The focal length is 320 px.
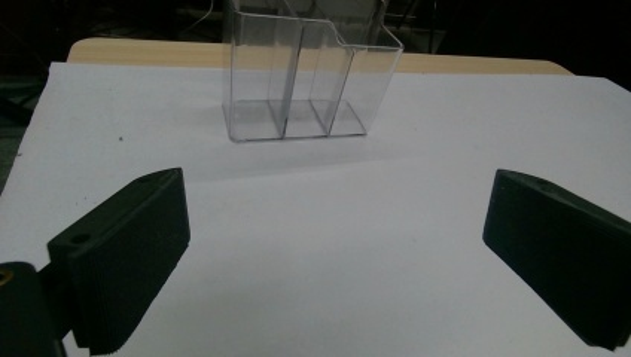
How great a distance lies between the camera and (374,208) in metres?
0.242

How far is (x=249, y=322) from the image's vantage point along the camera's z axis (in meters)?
0.169

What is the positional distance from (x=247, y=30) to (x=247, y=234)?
126 mm

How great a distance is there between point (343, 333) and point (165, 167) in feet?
0.530

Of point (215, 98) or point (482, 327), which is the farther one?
point (215, 98)

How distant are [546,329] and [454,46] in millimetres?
1391

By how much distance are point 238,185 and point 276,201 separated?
0.097 ft

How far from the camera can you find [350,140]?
11.52 inches

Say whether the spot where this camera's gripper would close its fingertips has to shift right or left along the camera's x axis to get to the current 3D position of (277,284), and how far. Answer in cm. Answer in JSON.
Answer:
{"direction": "left", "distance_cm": 3.2}

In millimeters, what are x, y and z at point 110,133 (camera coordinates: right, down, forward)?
(-153, -34, 240)

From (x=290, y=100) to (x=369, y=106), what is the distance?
7.0cm

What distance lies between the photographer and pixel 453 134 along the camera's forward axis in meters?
0.334

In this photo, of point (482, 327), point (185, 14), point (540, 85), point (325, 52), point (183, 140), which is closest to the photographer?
point (482, 327)

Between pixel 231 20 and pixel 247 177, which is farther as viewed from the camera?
pixel 247 177

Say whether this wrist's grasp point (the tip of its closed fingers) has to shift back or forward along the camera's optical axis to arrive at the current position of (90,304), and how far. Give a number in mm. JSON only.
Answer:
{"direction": "back", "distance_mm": 55}

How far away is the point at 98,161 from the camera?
0.220 meters

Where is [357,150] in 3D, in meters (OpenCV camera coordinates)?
(0.037, -0.024, 0.285)

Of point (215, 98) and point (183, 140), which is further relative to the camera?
point (215, 98)

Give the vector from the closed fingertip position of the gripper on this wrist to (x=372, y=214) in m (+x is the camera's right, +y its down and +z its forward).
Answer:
(0.032, 0.025, 0.126)

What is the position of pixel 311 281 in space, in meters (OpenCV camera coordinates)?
(-0.002, 0.061, 0.191)

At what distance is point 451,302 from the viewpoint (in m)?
0.200

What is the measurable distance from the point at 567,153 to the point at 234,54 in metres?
0.368

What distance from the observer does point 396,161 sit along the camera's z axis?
286 mm

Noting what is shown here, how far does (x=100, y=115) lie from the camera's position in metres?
0.250

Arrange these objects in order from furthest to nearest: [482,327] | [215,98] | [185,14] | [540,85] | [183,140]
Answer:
[185,14], [540,85], [215,98], [183,140], [482,327]

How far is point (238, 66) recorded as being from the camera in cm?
21.1

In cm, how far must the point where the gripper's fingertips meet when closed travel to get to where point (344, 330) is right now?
10.3
